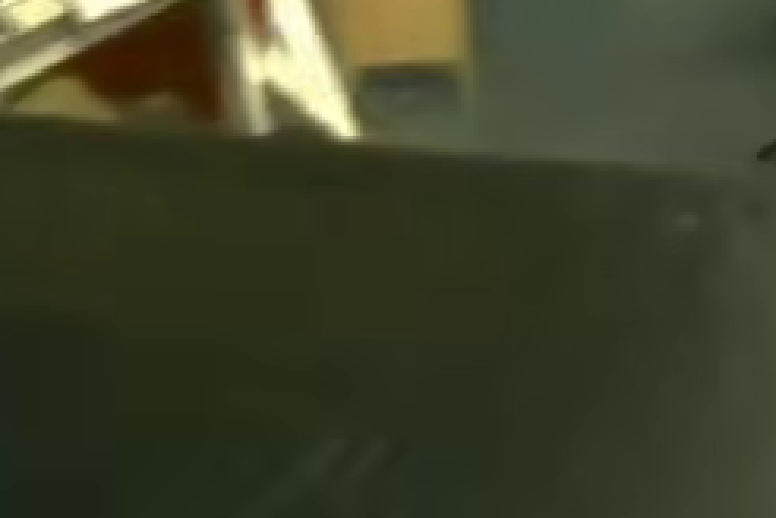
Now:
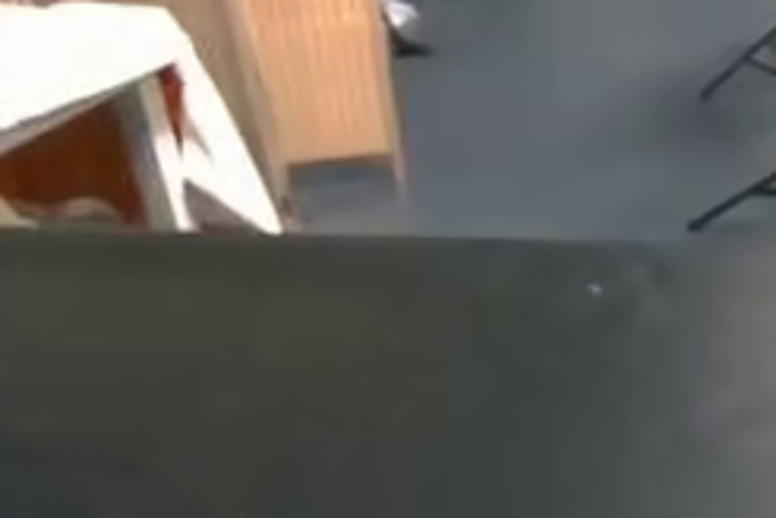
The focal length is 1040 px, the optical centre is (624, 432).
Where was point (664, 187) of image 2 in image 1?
[733, 113]
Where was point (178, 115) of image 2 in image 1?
[261, 13]
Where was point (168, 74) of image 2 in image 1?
out of view
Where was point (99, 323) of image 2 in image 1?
[198, 224]
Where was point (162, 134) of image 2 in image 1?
[244, 32]
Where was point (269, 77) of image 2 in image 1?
out of view
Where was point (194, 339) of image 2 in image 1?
[289, 246]
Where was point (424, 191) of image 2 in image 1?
[494, 102]
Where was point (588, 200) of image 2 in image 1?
[656, 122]
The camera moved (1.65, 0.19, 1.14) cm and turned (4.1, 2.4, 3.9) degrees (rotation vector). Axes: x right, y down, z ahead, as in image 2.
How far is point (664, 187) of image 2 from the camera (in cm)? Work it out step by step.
In image 1: (733, 113)
Lens distortion: small
Corrected for the turn = (733, 113) rotated by (-4.1, -2.4, -3.9) degrees = (669, 189)
Parallax in x = 669 - 664 = 5 px, too small to triangulate
Estimated depth ≈ 266.7 cm
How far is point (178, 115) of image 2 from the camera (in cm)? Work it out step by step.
In image 1: (261, 13)
Lens distortion: small
Corrected for the turn = (261, 13) rotated by (-4.1, -2.4, -3.9) degrees = (196, 118)
Parallax in x = 196 - 178 = 18 px
Pixels from centre = 196 - 624 = -428 px
Depth = (focal length * move right - pixels from centre * move ahead) / parallax = (1040 * 1.65 - (-428) * 1.14) / 18 = (1716 - (-487.92)) / 18 = 2203.92 / 18 = 122.4 cm
